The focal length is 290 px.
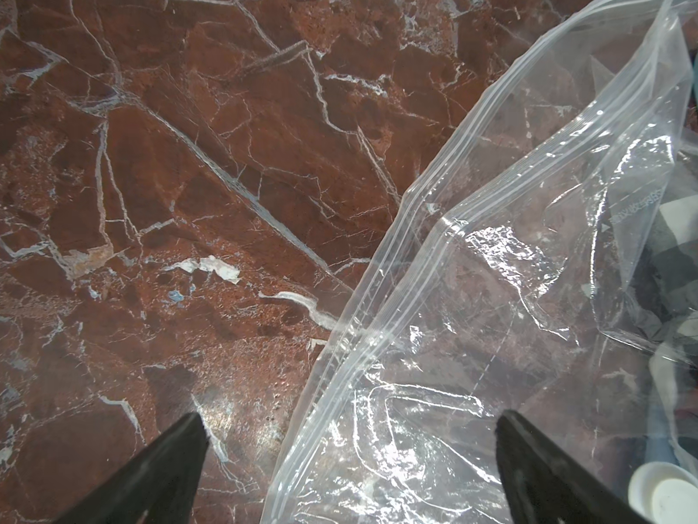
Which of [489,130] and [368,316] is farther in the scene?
[489,130]

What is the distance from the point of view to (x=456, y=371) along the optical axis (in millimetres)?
255

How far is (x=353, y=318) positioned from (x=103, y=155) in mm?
224

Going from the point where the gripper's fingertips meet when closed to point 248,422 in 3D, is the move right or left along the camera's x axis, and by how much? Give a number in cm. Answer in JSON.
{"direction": "left", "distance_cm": 7.8}

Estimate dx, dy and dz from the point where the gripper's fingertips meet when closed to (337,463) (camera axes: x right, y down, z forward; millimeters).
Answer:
(-10, 101, 140)

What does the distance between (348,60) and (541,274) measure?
25.2 cm

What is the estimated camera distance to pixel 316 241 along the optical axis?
0.243 metres

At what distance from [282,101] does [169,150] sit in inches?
3.84

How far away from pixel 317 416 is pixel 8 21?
36.1 cm

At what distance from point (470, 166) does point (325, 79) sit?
147mm

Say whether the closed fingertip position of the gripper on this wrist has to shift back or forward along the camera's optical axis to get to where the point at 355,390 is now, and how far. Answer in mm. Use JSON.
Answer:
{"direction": "forward", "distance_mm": 146}

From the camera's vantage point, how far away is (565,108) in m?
0.286

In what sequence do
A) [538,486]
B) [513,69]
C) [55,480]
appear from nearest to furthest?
[538,486], [55,480], [513,69]

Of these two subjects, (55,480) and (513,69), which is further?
(513,69)

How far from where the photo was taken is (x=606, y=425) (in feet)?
0.906

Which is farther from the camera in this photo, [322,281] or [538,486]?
[322,281]

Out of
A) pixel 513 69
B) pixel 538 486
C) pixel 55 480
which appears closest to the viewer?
pixel 538 486

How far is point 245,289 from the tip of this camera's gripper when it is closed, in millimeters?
162

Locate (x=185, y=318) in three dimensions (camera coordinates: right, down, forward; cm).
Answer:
(-12.5, 4.0, 22.4)

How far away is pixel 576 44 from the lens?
29.2cm

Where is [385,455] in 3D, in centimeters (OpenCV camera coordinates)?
(3.0, 14.9, 24.2)

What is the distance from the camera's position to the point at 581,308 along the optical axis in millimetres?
278

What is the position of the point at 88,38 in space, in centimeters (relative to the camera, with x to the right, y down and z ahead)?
(-19.9, -16.0, 22.2)

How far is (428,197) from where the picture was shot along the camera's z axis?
0.851 feet

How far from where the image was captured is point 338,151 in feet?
0.818

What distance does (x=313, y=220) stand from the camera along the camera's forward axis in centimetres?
24.3

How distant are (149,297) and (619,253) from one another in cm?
42.3
